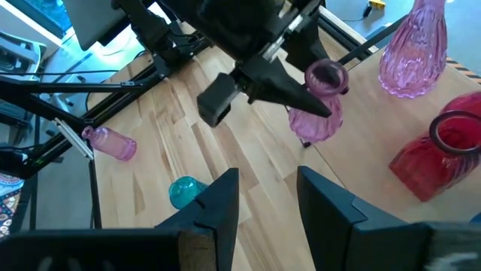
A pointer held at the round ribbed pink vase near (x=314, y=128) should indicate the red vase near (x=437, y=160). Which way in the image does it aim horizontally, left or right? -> right
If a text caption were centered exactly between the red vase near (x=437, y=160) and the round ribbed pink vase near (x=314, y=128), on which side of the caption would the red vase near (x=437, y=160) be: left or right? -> right
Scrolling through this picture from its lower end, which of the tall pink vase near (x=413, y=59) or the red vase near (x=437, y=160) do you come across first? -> the red vase
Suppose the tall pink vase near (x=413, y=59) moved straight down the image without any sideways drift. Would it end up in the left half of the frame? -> no
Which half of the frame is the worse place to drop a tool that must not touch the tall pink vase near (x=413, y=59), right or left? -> right
